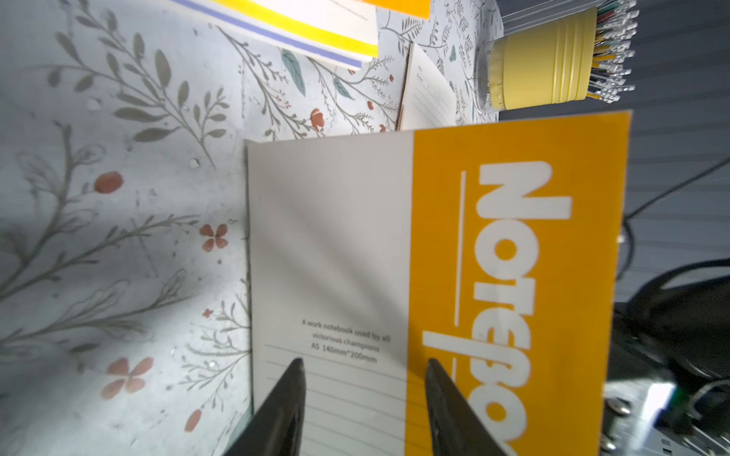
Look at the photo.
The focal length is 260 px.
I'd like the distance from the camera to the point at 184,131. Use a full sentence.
Relative to the camera, the point at 184,131 sits at a depth of 10.2 centimeters.

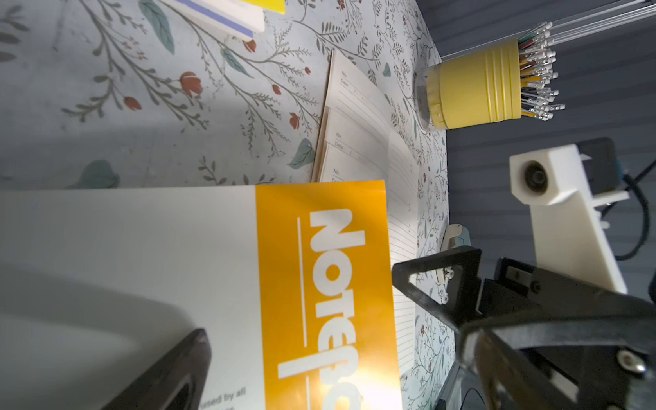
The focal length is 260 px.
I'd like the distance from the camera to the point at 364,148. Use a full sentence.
Relative to the camera, the point at 364,148 sits at a depth of 26.0 centimeters.

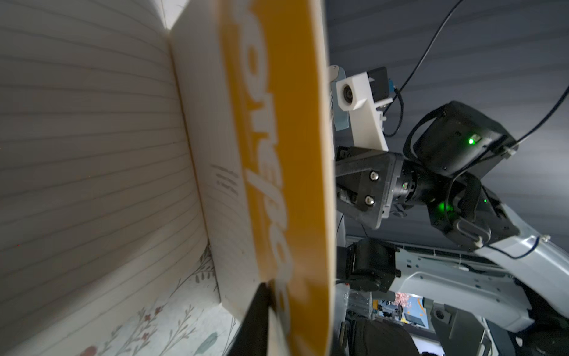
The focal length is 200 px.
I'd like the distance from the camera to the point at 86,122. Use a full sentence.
Relative to the camera, the point at 86,122 sits at a depth of 9.8 centimeters.

